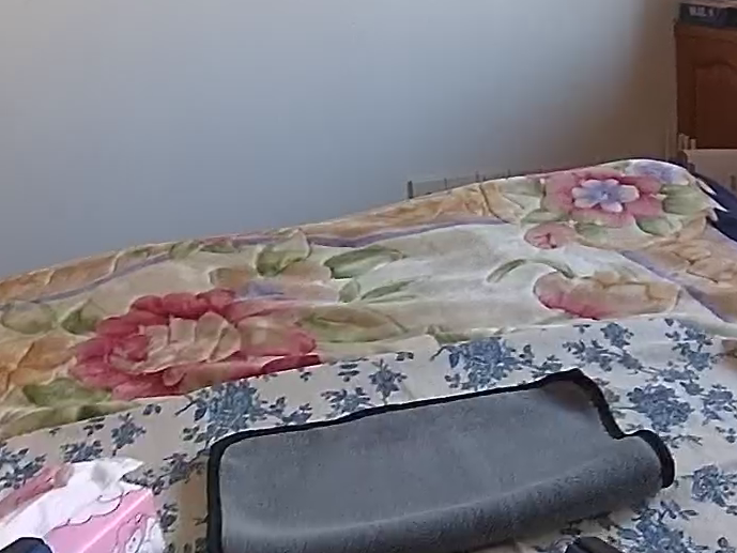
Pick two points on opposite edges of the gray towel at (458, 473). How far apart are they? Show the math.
True span: about 29.6 cm
Edge pixels: (209, 521), (656, 436)
Span in pixels = sqrt((656 - 209)^2 + (521 - 436)^2) = 455 px
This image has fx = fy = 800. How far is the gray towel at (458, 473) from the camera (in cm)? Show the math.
Depth = focal length * true span / span in pixels = 800 * 29.6 / 455 = 52.0 cm
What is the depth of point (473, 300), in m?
0.870
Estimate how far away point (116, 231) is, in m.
1.833
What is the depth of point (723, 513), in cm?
46.2
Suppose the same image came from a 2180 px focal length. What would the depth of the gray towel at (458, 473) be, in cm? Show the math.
Depth = focal length * true span / span in pixels = 2180 * 29.6 / 455 = 141.8 cm
